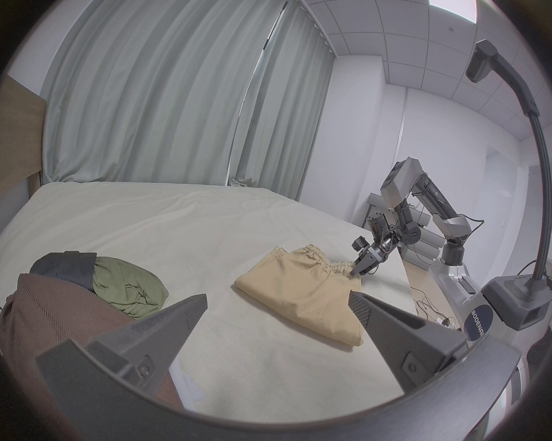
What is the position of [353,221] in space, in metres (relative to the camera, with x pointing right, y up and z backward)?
(1.350, -0.013, -2.496)

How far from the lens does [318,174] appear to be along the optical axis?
2201 mm

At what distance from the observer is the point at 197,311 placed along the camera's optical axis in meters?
0.077

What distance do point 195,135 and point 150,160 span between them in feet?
1.234

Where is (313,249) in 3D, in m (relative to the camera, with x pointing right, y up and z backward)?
(0.107, -0.084, -0.426)

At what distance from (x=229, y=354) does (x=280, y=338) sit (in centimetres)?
8.5

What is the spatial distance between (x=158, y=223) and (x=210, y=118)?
100.0 centimetres

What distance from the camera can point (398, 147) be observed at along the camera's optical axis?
198.9 cm

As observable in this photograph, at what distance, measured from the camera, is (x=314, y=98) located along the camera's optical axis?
5.710 feet

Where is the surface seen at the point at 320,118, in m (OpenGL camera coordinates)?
(0.690, 1.572, -2.028)

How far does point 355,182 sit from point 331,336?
2200mm

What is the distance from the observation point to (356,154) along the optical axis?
1904mm

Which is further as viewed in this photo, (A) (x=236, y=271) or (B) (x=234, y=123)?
(B) (x=234, y=123)

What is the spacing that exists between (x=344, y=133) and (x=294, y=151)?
821 mm

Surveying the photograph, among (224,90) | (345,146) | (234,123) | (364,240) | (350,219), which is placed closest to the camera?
(364,240)

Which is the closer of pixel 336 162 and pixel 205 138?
pixel 205 138

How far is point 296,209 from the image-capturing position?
1.127 m

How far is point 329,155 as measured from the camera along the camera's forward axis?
2.079 m

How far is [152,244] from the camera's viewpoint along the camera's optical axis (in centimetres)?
31.0

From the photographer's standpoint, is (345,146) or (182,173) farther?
(345,146)

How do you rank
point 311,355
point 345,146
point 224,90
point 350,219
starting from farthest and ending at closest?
point 350,219
point 345,146
point 224,90
point 311,355

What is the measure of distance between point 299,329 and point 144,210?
2.011 feet

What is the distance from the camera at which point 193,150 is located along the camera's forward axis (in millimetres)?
1017
